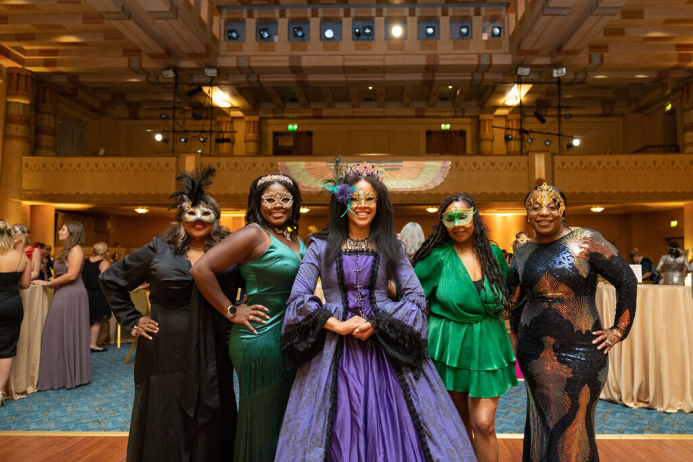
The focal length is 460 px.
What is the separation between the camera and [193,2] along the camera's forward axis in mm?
10586

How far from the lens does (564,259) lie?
2227mm

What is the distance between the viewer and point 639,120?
1661cm

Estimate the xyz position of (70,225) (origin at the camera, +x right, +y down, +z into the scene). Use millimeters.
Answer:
(-2972, -58, 4992)

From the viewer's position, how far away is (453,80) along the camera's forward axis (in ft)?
43.0

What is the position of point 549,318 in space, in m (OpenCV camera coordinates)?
(0.98, 0.42, 2.23)

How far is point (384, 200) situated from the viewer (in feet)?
6.96

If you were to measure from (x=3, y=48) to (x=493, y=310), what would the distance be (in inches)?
570

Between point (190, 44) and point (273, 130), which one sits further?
point (273, 130)

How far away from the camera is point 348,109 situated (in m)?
16.7

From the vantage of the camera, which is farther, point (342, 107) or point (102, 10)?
point (342, 107)

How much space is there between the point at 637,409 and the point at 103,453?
14.3 ft

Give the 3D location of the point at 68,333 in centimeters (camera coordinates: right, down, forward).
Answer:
(-298, 110, 498)

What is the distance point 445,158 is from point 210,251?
12.1 metres

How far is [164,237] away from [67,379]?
3599 millimetres

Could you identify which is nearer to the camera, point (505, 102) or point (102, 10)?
point (102, 10)

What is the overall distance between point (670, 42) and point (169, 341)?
47.2 feet

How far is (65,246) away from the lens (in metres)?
4.98

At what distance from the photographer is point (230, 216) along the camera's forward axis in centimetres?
1572

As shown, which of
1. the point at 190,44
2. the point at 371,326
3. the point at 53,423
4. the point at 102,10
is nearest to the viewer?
the point at 371,326

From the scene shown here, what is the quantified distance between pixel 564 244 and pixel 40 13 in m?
12.8

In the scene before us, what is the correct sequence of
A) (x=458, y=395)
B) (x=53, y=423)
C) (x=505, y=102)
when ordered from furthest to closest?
(x=505, y=102)
(x=53, y=423)
(x=458, y=395)

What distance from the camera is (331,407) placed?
1817mm
